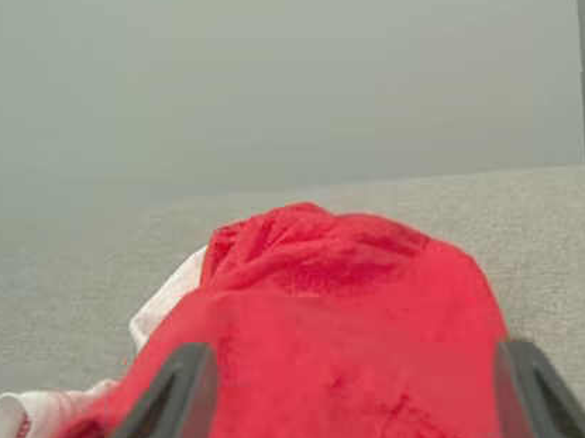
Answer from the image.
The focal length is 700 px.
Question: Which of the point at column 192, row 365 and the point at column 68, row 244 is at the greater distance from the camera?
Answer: The point at column 68, row 244

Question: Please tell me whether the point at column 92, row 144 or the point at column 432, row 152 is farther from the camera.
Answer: The point at column 92, row 144

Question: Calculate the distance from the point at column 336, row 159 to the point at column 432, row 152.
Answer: Around 11.5 centimetres

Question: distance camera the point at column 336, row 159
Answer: Around 84.1 centimetres

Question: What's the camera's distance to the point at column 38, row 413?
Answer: Around 16.4 centimetres

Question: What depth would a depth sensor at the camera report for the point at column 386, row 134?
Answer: Around 80.4 centimetres

